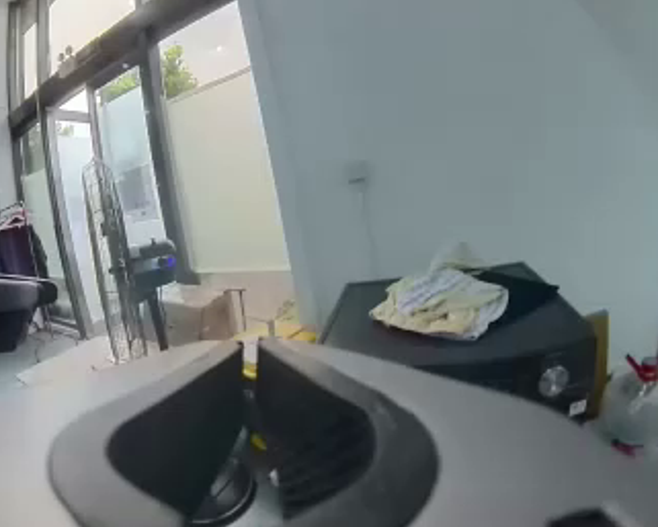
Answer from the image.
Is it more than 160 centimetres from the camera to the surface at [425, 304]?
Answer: no
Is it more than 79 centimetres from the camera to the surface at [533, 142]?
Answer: yes
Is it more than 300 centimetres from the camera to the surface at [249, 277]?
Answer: no
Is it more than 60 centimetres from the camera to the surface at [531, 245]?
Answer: yes
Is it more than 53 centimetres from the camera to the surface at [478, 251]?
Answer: yes
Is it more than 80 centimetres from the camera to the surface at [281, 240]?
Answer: yes
